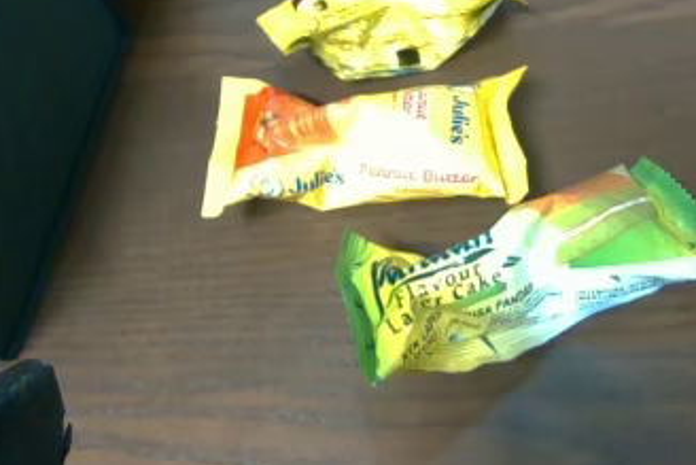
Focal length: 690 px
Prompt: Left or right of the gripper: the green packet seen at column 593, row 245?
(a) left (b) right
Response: b

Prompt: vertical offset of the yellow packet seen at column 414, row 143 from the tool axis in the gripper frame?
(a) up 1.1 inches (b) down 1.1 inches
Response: b

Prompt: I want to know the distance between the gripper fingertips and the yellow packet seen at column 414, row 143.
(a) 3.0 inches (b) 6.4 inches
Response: b

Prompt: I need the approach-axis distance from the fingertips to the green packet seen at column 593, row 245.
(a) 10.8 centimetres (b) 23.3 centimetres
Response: a

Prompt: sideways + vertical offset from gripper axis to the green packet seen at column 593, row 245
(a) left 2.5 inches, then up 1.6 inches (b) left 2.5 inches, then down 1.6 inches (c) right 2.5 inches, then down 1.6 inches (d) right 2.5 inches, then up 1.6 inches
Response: c

